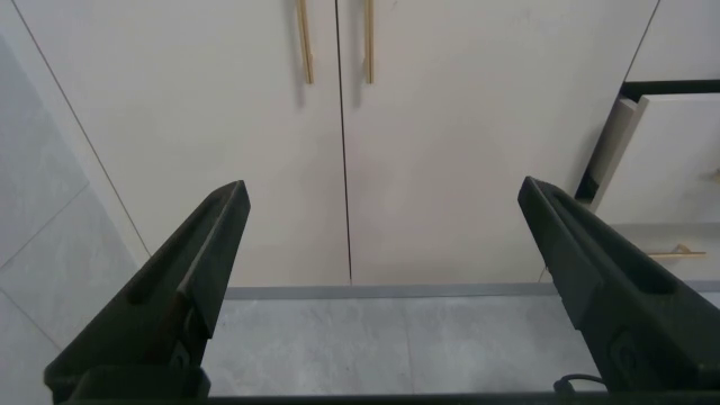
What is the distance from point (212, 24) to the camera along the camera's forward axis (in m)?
0.47

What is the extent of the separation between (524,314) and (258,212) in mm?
641

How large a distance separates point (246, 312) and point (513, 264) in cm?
61.2

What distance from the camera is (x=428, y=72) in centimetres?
50.4

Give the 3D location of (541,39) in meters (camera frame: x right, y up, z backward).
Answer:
(0.245, 0.221, -0.476)

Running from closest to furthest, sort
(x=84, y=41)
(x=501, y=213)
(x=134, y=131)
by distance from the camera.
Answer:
(x=84, y=41), (x=134, y=131), (x=501, y=213)

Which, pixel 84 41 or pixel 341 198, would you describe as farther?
pixel 341 198

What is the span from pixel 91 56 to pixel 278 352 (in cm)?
63.0

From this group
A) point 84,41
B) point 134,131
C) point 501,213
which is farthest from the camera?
point 501,213

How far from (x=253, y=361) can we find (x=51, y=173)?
50.5cm

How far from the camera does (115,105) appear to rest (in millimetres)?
539

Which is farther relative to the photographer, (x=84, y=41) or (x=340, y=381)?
(x=340, y=381)

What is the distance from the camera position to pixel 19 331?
0.52 m

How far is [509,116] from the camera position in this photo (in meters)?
0.54

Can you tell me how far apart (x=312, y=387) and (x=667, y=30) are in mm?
815

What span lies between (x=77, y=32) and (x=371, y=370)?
0.75 meters

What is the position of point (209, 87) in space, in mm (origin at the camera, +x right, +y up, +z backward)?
(-207, 172, -521)

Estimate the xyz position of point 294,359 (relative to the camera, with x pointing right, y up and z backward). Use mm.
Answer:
(-130, -323, -784)

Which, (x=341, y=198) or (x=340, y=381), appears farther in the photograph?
(x=340, y=381)

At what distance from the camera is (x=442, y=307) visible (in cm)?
87.4

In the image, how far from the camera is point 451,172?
60.8cm

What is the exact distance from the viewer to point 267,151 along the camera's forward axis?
585 mm

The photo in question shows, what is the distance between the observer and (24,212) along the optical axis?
0.52 metres
